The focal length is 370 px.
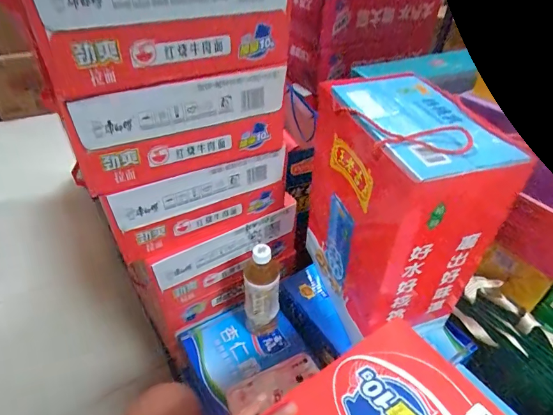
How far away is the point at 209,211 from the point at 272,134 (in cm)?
16.4

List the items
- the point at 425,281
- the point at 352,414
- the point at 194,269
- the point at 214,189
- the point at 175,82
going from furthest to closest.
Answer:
1. the point at 194,269
2. the point at 214,189
3. the point at 425,281
4. the point at 175,82
5. the point at 352,414

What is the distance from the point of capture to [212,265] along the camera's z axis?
0.685 metres

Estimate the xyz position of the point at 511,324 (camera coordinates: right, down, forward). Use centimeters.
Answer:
(40.7, 20.1, 64.5)

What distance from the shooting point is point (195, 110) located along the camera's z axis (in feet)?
1.661

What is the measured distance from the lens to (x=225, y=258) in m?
0.694

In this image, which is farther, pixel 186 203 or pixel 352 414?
pixel 186 203

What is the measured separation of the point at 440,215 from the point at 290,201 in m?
0.329

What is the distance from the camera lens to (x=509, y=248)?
64.2 cm

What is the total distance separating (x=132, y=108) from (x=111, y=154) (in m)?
0.067

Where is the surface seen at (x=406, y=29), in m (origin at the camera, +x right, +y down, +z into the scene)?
(0.344, -0.472, 0.989)

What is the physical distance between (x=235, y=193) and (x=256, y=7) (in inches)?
11.06

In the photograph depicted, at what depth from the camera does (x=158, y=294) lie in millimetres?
671

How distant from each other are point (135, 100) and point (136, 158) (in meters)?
0.078

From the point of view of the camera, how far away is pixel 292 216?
74.4 centimetres

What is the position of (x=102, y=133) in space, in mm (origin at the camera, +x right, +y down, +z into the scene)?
(-214, -91, 459)

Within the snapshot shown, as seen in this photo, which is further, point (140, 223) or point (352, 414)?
point (140, 223)

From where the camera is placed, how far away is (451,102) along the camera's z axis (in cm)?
53.1

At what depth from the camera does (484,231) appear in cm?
49.4

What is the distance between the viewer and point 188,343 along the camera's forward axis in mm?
716

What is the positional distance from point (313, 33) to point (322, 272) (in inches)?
21.29

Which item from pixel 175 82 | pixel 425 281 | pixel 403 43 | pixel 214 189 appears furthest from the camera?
pixel 403 43

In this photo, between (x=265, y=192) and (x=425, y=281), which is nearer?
(x=425, y=281)
